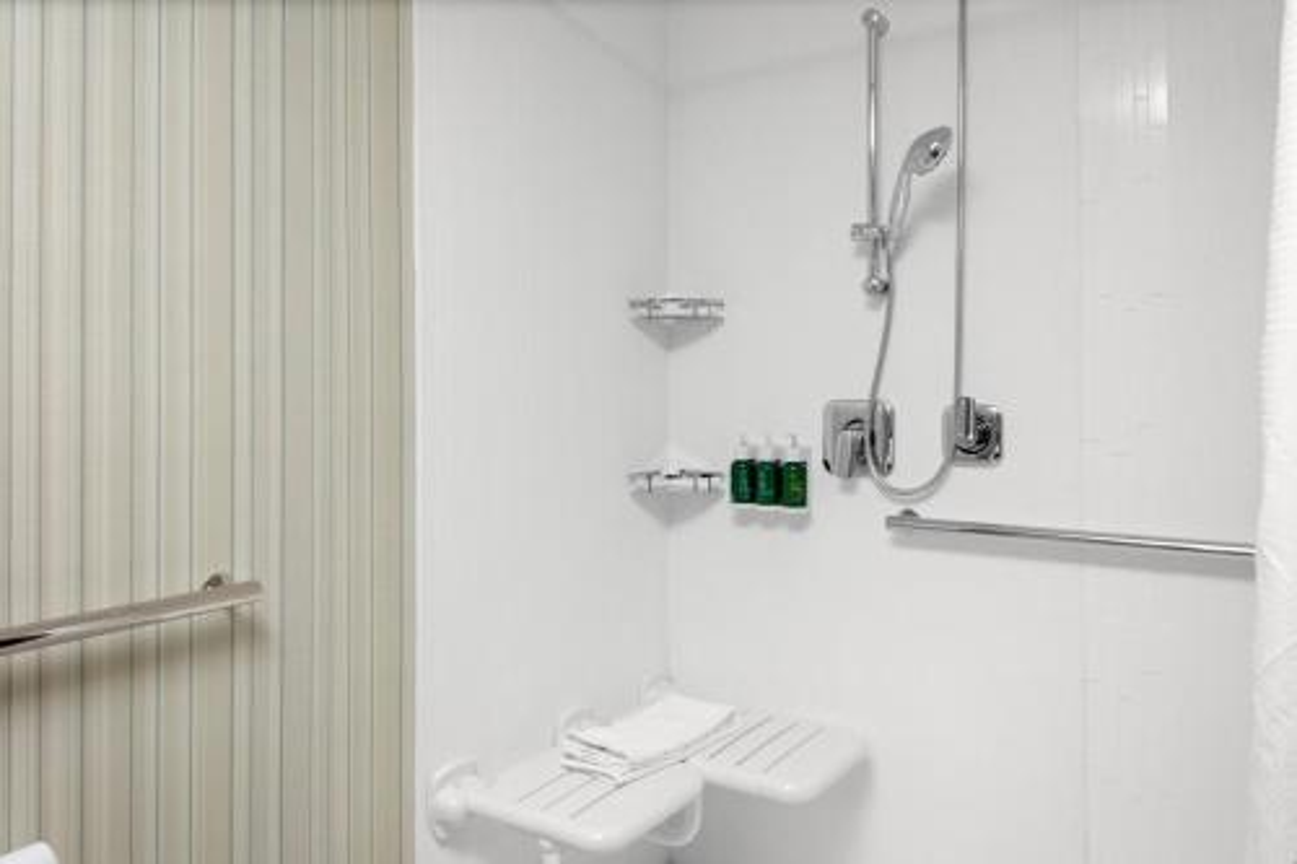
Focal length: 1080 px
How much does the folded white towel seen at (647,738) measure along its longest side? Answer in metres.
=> Around 0.35 m.
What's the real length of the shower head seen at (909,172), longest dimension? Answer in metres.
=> Around 0.25 m.
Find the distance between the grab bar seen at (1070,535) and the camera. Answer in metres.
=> Around 2.06 m.
